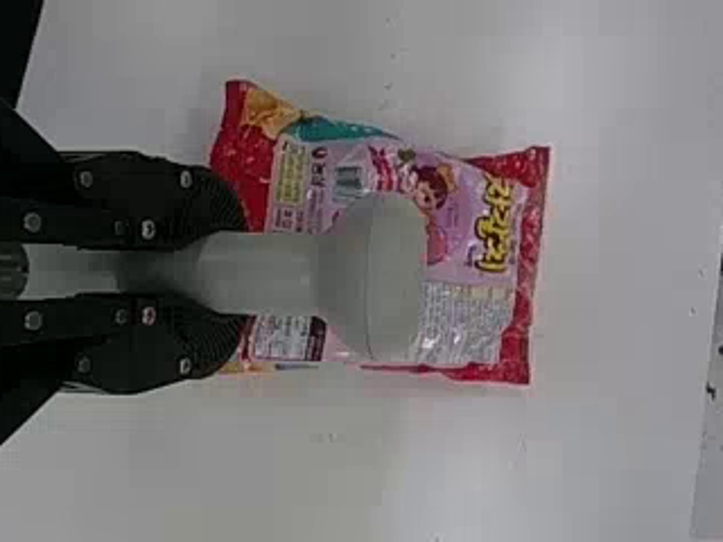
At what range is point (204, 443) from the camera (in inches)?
12.47

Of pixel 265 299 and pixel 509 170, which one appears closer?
pixel 265 299

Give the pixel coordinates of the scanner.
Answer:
(376, 276)

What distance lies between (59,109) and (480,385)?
1.098 ft

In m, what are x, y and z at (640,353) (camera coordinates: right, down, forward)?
(0.259, 0.077, 0.435)

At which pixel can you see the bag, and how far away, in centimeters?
[466, 226], 32.0 centimeters

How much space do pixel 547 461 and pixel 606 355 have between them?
0.11 metres

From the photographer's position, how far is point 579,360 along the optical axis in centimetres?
41.2

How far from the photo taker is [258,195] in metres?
0.29

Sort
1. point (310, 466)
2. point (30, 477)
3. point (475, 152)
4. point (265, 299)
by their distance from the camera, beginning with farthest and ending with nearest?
point (475, 152) > point (310, 466) > point (30, 477) > point (265, 299)

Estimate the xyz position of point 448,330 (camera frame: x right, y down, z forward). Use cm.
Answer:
(5.7, 3.9, 31.6)

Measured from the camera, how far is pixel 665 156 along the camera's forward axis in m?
0.45

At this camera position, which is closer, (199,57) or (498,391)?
(199,57)

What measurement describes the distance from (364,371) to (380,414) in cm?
3.4

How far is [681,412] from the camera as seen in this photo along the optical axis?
1.483ft

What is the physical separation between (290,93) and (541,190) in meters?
0.19

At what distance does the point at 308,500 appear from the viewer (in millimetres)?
337

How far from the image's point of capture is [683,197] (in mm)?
457

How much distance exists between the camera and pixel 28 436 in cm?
28.7
